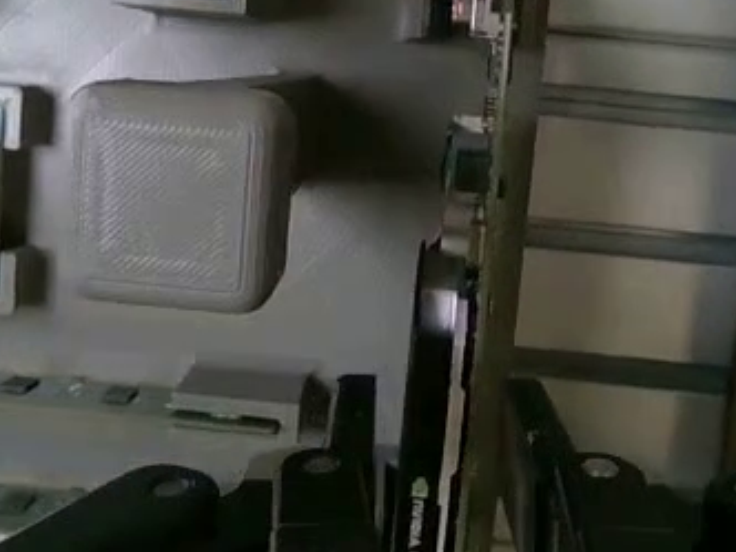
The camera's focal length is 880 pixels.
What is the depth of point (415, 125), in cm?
25.1
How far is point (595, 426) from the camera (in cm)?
26.3
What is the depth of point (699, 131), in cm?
25.4
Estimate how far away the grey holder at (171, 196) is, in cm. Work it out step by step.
Real size ~ 2.9 cm
Edge pixels: (181, 308), (186, 82)
Size in the image = sqrt((186 - 181)**2 + (308 - 82)**2) = 226 px
Distance from the camera = focal length * real size / size in the image = 880 * 2.9 / 226 = 11.3 cm
